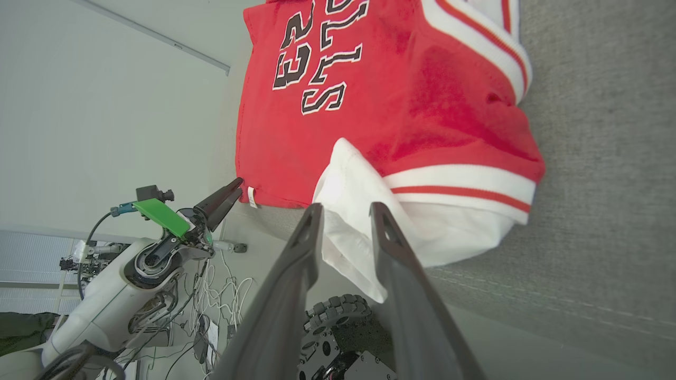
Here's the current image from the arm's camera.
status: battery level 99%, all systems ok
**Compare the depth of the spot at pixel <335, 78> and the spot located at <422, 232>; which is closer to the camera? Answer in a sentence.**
In the depth comparison of the spot at pixel <335, 78> and the spot located at <422, 232>, the closer one is the spot located at <422, 232>.

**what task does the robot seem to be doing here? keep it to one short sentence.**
it seems to be handling or folding a red jersey.

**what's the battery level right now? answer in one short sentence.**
the battery level is 99%.

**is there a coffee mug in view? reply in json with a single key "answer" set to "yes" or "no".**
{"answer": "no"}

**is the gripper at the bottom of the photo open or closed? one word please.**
open

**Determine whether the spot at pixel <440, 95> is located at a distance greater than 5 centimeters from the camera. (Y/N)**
Y.

